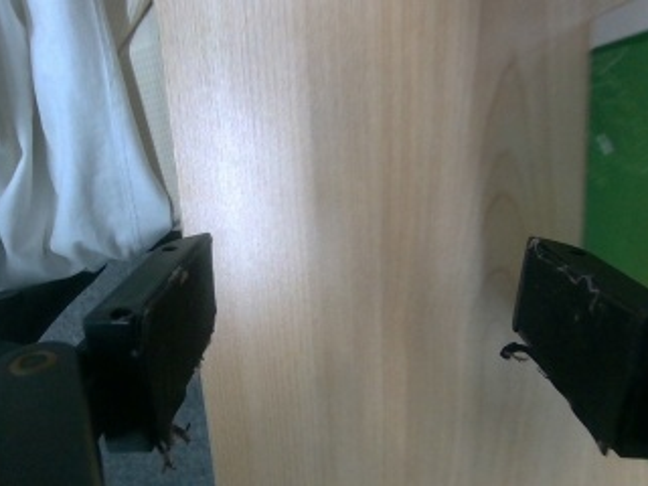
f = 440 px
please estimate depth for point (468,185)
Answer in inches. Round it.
7 inches.

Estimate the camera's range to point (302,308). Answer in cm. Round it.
18 centimetres.

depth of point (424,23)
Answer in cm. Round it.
15 centimetres.

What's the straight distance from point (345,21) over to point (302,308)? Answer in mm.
111 millimetres.

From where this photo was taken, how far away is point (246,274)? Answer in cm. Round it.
18 centimetres.

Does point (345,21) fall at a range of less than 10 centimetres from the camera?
No.

